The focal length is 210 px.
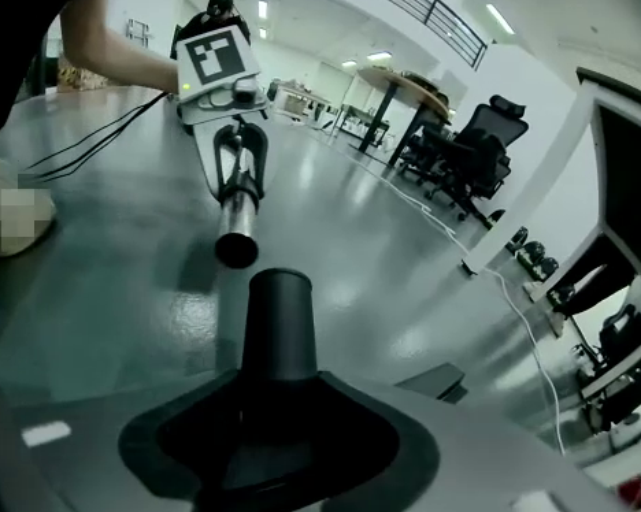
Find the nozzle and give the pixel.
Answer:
(277, 327)

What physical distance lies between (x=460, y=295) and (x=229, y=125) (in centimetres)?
57.3

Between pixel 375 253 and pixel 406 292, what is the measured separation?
97mm

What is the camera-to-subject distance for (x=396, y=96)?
6.214 ft

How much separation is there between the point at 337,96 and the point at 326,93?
48.5cm

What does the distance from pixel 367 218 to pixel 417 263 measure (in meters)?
0.170

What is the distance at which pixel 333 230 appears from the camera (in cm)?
41.3

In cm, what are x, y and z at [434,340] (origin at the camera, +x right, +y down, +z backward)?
(18.2, 12.6, -29.7)

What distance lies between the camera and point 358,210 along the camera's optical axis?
568 mm

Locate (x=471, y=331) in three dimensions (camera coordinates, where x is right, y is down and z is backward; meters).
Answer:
(0.311, 0.145, -0.369)

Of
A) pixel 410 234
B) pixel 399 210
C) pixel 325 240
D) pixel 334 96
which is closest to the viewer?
pixel 325 240

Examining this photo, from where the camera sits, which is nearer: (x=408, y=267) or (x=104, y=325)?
(x=104, y=325)

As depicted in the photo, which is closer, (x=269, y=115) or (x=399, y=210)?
(x=269, y=115)

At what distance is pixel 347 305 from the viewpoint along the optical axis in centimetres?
26.7

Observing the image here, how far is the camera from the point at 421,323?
312 mm

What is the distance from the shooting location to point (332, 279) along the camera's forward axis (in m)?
0.296

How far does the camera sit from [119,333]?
0.116 m

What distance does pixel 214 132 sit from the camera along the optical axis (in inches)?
8.36
